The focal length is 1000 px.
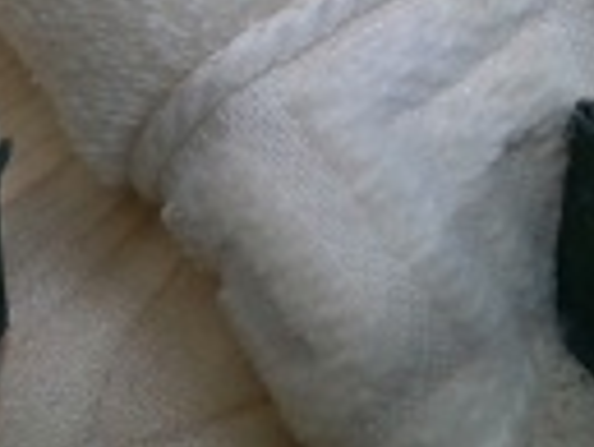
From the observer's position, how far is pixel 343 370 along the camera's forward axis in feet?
0.286

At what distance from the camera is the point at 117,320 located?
4.35 inches

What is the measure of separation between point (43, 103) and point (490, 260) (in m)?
0.056

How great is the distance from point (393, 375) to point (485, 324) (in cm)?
1.1

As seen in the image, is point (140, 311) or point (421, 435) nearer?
point (421, 435)

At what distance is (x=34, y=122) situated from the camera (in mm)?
116

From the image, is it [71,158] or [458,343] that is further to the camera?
[71,158]

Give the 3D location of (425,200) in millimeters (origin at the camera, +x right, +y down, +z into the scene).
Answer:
(11, -2, 93)

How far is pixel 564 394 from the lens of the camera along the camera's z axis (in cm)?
9.5

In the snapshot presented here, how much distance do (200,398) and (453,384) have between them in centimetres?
3.1

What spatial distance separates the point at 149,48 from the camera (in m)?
0.088

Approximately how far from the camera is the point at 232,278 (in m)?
0.090

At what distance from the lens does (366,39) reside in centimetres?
9.3

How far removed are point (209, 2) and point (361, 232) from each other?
24mm

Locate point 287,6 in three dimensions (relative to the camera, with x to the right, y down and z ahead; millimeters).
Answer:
(-1, -20, 91)

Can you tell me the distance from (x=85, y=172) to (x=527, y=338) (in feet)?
0.170

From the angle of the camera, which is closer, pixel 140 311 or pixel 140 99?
pixel 140 99

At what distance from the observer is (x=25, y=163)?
114 millimetres

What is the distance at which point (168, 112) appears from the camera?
0.291 feet

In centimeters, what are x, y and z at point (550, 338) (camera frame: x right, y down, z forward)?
(2.3, 1.0, 9.8)
